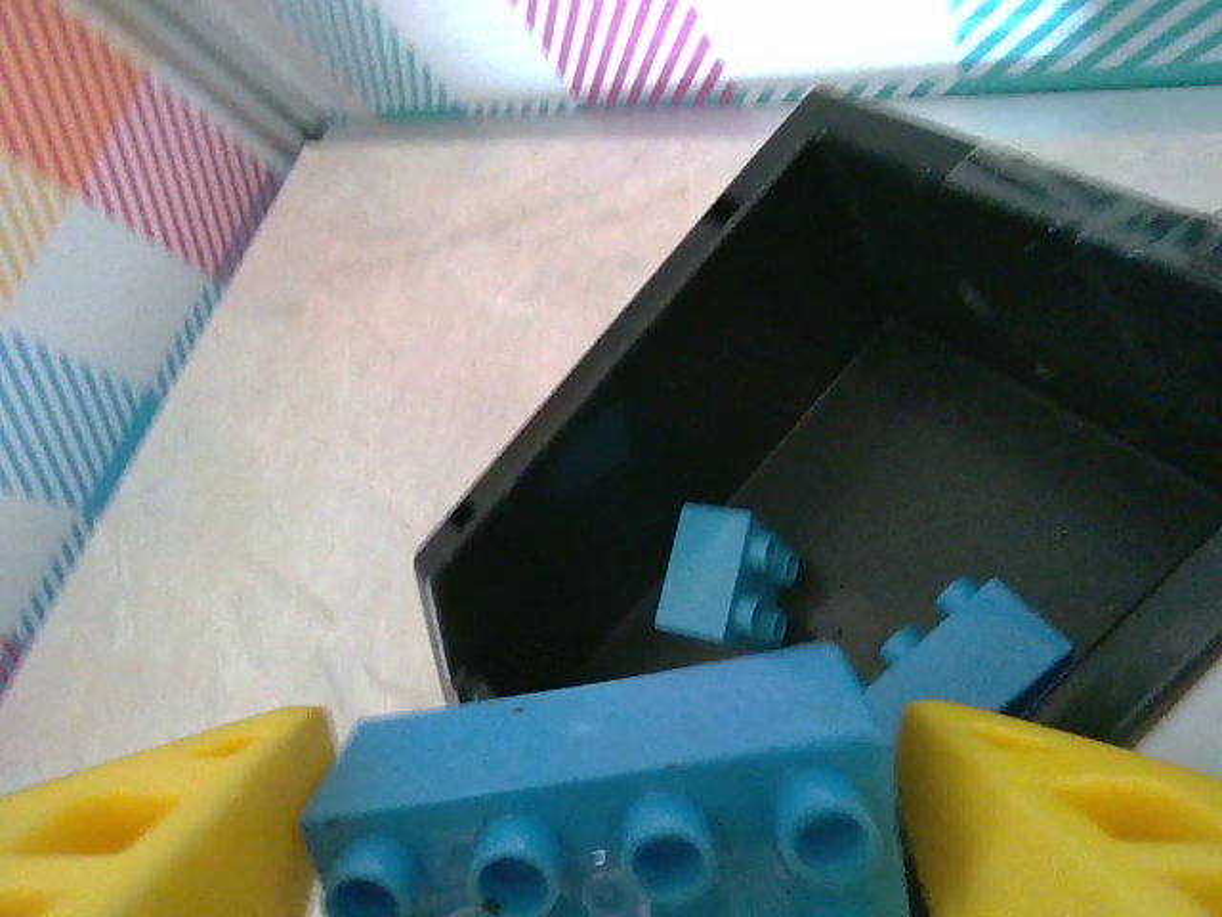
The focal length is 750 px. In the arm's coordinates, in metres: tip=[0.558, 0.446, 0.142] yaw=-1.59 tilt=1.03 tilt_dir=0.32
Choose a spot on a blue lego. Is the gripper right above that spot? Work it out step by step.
Blue lego: pixel (718, 788)
Going straight down, the gripper lands at: (614, 744)
Error right in the image ≈ 0.018 m
Error up in the image ≈ -0.007 m
Image right, in the arm's axes = (cos(yaw), sin(yaw)) = (cos(-1.59), sin(-1.59)) = (-0.019, -1.000)
Image up, in the arm's axes = (-sin(yaw), cos(yaw)) = (1.000, -0.019)
Move = error right × image right + error up × image up = 0.018 × (-0.019, -1.000) + (-0.007) × (1.000, -0.019) = (-0.007, -0.018) m
Target = tip + move = (0.558, 0.446) + (-0.007, -0.018) = (0.551, 0.428) m
Distance to move = √((-0.007)² + (-0.018)²) = 0.019 m
Lined up (within 0.02 m)? 0.019 < 0.02, so yes
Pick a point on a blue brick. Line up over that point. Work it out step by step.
Blue brick: pixel (995, 654)
Going straight down, the gripper lands at: (614, 744)
Error right in the image ≈ 0.043 m
Error up in the image ≈ 0.022 m
Image right, in the arm's axes = (cos(yaw), sin(yaw)) = (cos(-1.59), sin(-1.59)) = (-0.019, -1.000)
Image up, in the arm's axes = (-sin(yaw), cos(yaw)) = (1.000, -0.019)
Move = error right × image right + error up × image up = 0.043 × (-0.019, -1.000) + 0.022 × (1.000, -0.019) = (0.021, -0.043) m
Target = tip + move = (0.558, 0.446) + (0.021, -0.043) = (0.579, 0.403) m
Distance to move = √(0.021² + (-0.043)²) = 0.048 m
Lined up already (within 0.02 m)? 0.048 ≥ 0.02, so no
